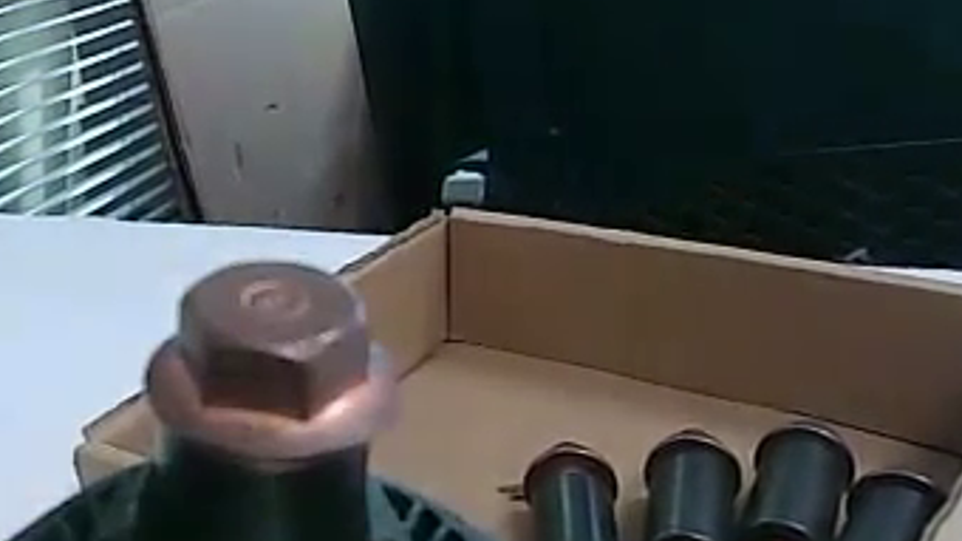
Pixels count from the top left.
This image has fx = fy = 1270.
Does the width of the copper-coloured hex-head bolt seen at (275, 378) exceed 0.4 inches? Answer yes or no. -> Yes.
The copper-coloured hex-head bolt seen at (275, 378) to the box seen at (533, 335), how far (inches)? No need to be exact. -> Approx. 11 inches.
Estimate the camera's range to the copper-coloured hex-head bolt seen at (275, 378). Answer in inches. No need to be exact. -> Approx. 4 inches.
